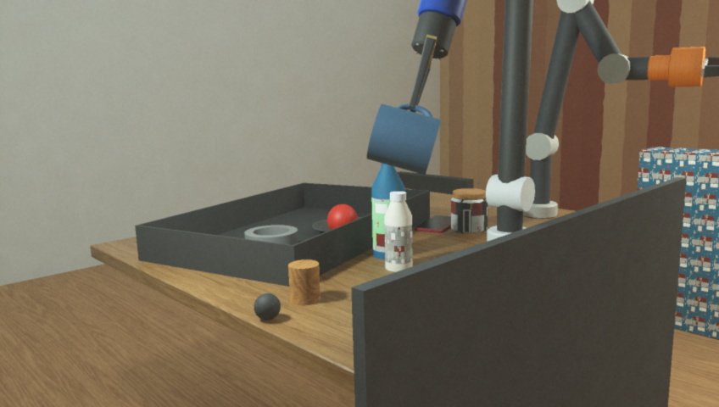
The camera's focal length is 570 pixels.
camera-to-spot at (377, 245) distance: 1150 millimeters
estimated depth of the bottle at (398, 233): 1052 millimeters
the ball at (267, 306) vs the phone at (435, 225) farther: The phone
Euclidean the spot at (248, 199)–the ball at (267, 306): 674 millimeters
true distance the mug at (404, 137) to the phone at (435, 225): 575 millimeters
the mug at (404, 137) distance from viewpoint: 852 millimeters
the spot at (521, 221) to the bottle at (398, 233) dist: 301 millimeters
the spot at (416, 210) observed depth: 1425 millimeters
